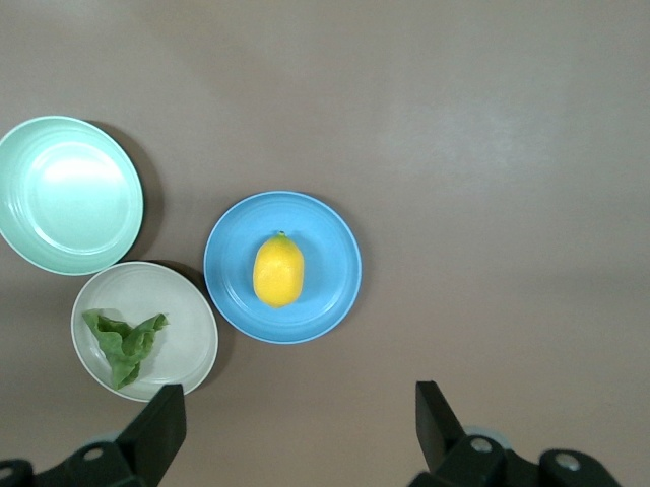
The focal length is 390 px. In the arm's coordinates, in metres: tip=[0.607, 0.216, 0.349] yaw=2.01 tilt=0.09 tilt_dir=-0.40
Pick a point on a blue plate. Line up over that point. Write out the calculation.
Blue plate: pixel (321, 233)
Where the gripper would land: (334, 244)
Offset right in the image ≈ -0.016 m
Offset up in the image ≈ 0.013 m
Image right, in the arm's axes = (cos(yaw), sin(yaw)) = (cos(2.01), sin(2.01)) = (-0.425, 0.905)
Image up, in the arm's axes = (-sin(yaw), cos(yaw)) = (-0.905, -0.425)
Move = offset right × image right + offset up × image up = -0.016 × (-0.425, 0.905) + 0.013 × (-0.905, -0.425) = (-0.005, -0.020) m
New position = tip + move = (0.607, 0.216) + (-0.005, -0.020) = (0.602, 0.196) m
Length of the move = √((-0.005)² + (-0.020)²) = 0.021 m
Already lined up (within 0.02 m)? 0.021 ≥ 0.02, so no
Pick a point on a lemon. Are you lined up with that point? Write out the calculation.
Lemon: pixel (278, 271)
Where the gripper would land: (334, 244)
Offset right in the image ≈ -0.063 m
Offset up in the image ≈ -0.023 m
Image right, in the arm's axes = (cos(yaw), sin(yaw)) = (cos(2.01), sin(2.01)) = (-0.425, 0.905)
Image up, in the arm's axes = (-sin(yaw), cos(yaw)) = (-0.905, -0.425)
Move = offset right × image right + offset up × image up = -0.063 × (-0.425, 0.905) + (-0.023) × (-0.905, -0.425) = (0.048, -0.047) m
New position = tip + move = (0.607, 0.216) + (0.048, -0.047) = (0.655, 0.169) m
Length of the move = √(0.048² + (-0.047)²) = 0.067 m
Lined up (within 0.02 m)? 0.067 ≥ 0.02, so no
